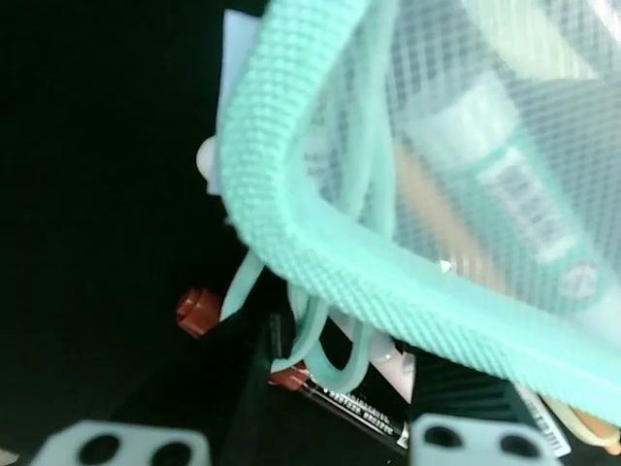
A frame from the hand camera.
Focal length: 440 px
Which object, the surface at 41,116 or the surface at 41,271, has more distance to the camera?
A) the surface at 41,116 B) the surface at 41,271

B

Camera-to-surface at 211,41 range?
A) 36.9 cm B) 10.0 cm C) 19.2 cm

B

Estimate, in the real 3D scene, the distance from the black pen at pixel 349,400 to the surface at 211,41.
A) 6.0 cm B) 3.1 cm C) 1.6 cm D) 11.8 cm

D

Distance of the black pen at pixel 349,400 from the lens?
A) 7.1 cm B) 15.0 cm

B

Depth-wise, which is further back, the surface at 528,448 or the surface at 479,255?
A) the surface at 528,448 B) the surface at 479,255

B

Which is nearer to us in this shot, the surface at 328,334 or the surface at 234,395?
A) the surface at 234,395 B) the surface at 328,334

A

